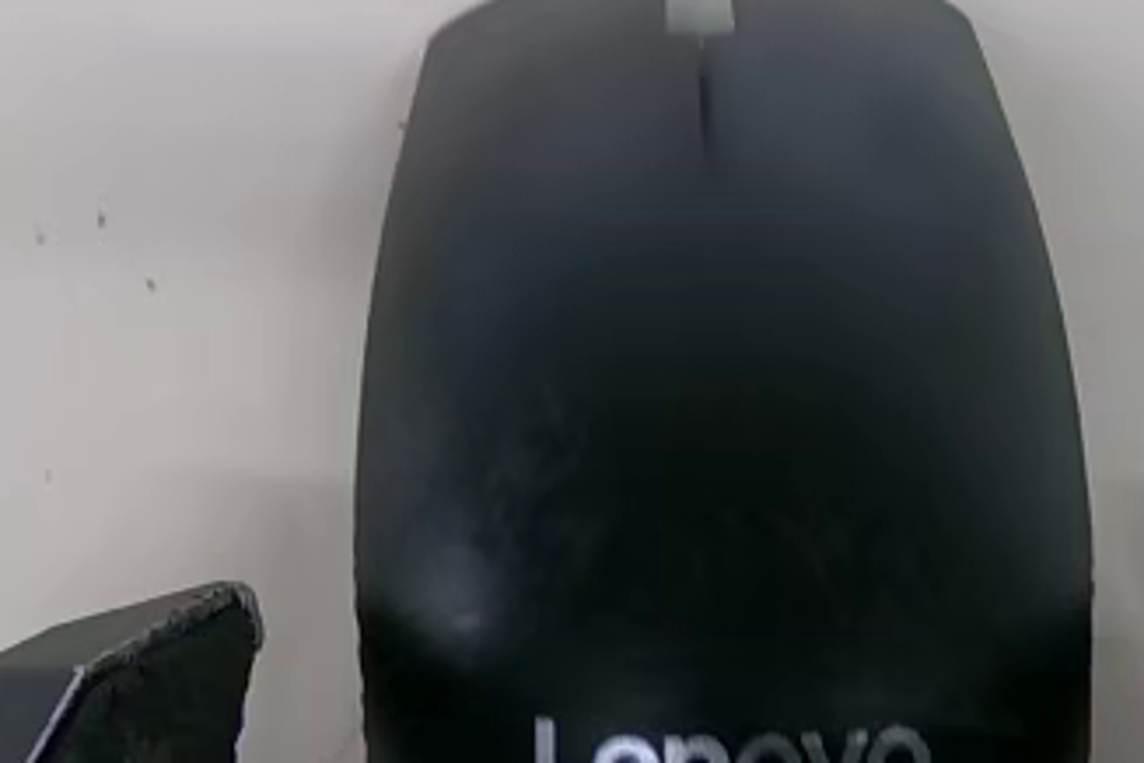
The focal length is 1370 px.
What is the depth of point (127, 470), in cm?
11.9
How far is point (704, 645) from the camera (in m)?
0.087
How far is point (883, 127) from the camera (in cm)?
11.0
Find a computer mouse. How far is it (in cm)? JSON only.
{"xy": [725, 484], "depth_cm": 9.2}
